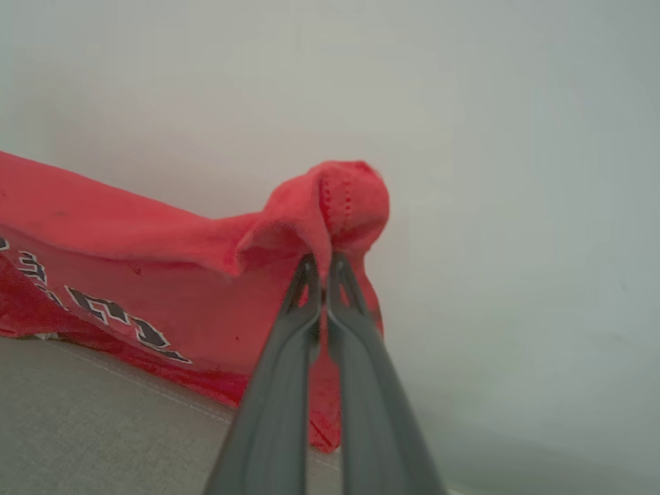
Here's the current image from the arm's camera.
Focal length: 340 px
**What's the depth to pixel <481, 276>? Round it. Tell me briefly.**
0.28 metres, roughly.

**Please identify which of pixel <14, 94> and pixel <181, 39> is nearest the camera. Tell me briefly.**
Pixel <181, 39> is closer to the camera.

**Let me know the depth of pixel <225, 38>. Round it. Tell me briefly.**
0.24 metres or so.

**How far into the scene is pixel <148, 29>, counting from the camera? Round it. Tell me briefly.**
About 0.25 metres.

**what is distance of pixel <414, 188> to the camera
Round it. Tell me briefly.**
That's 0.26 metres.

